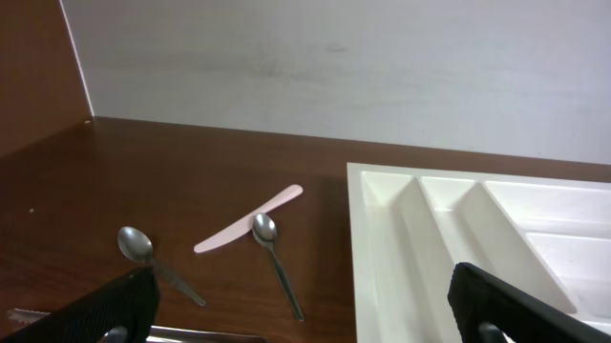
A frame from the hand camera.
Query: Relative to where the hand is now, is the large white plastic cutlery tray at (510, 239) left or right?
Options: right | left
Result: right
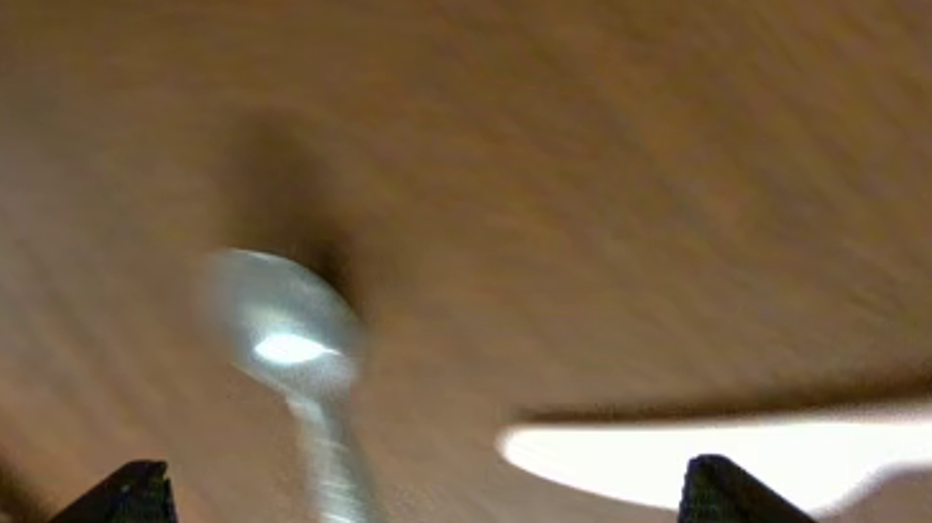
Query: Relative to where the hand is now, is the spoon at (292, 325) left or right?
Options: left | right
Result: left
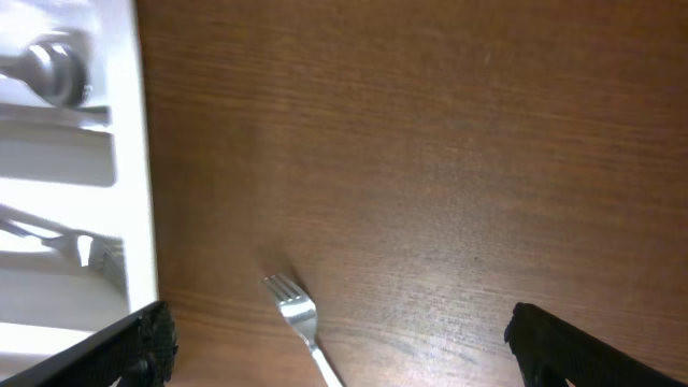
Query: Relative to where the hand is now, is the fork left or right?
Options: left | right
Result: left
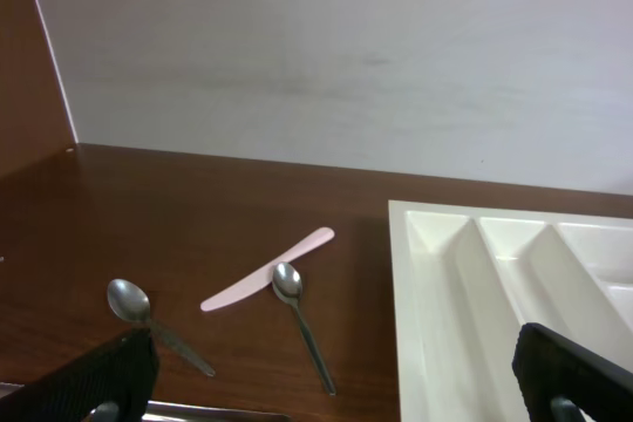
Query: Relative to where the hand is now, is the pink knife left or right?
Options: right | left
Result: left
